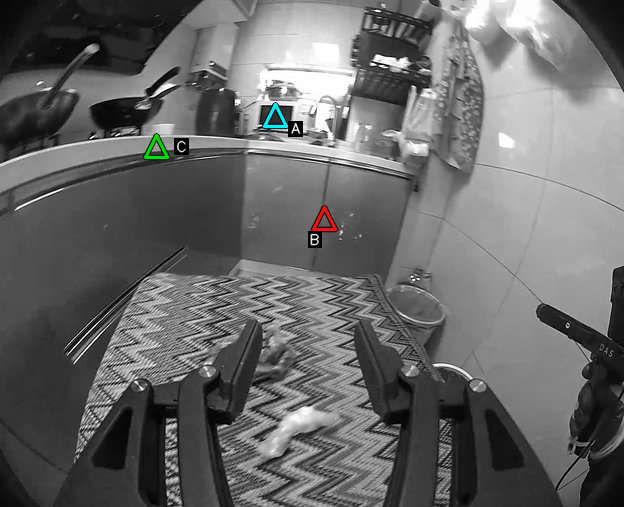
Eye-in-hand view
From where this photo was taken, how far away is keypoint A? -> 1522 millimeters.
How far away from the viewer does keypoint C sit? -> 488 millimeters.
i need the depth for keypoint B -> 1301 millimeters.
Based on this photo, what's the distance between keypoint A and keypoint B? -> 938 millimeters.
